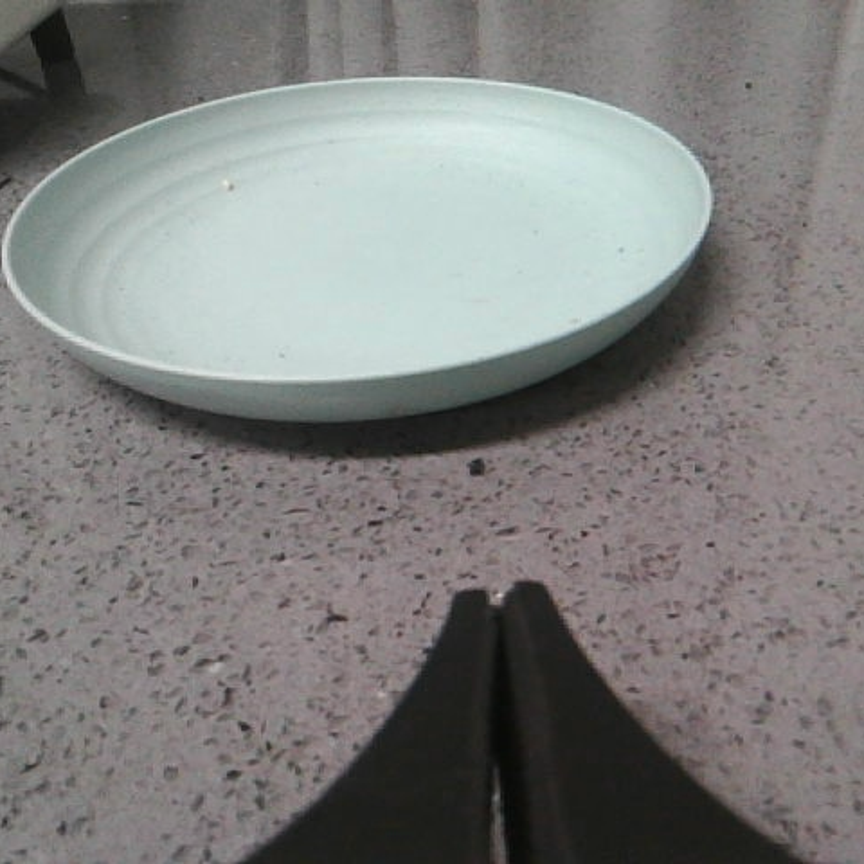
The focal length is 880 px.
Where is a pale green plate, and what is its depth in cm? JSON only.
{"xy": [355, 233], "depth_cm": 29.4}
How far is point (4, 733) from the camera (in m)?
0.15
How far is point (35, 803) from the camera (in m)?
0.14
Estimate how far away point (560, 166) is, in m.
0.32
